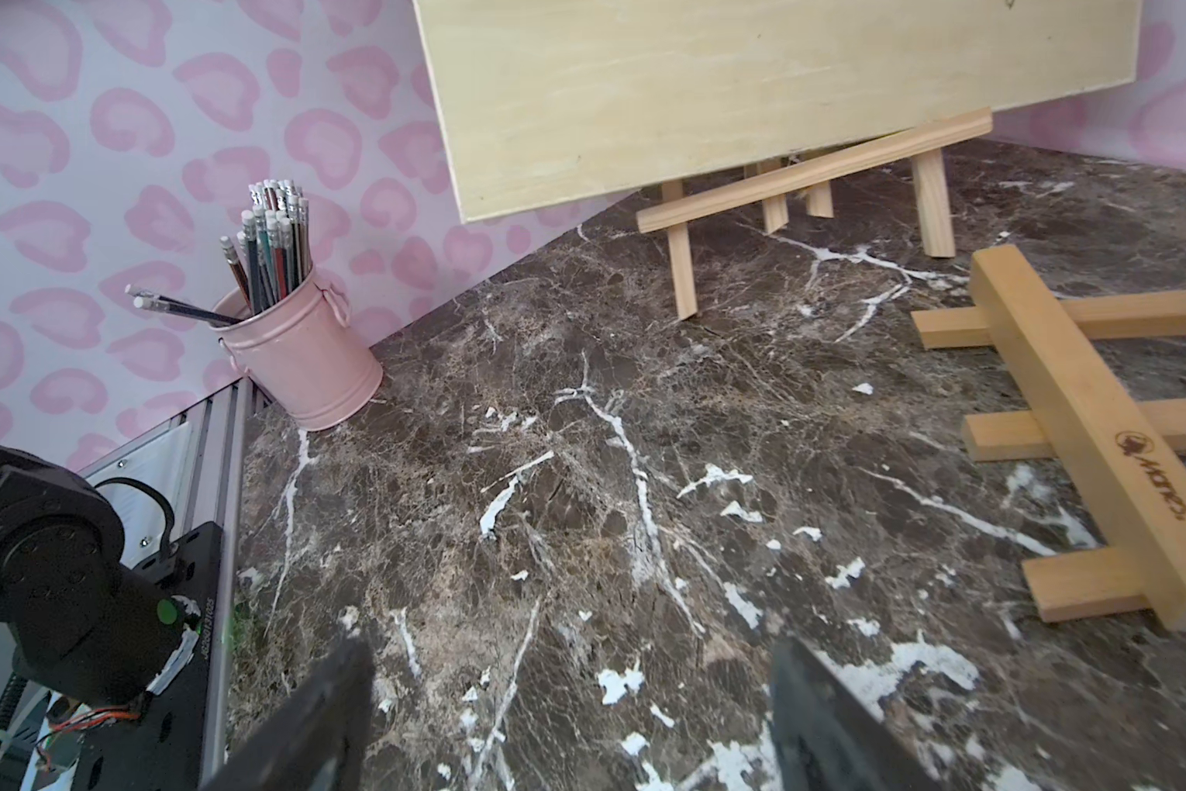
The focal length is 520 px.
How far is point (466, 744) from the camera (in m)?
0.25
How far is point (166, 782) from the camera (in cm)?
27.2
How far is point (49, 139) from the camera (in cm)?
44.1
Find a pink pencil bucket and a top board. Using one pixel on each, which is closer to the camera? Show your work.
Pink pencil bucket: pixel (298, 350), depth ~ 42.7 cm
Top board: pixel (649, 43), depth ~ 32.7 cm
Compare the depths: 32.7 < 42.7
Answer: top board
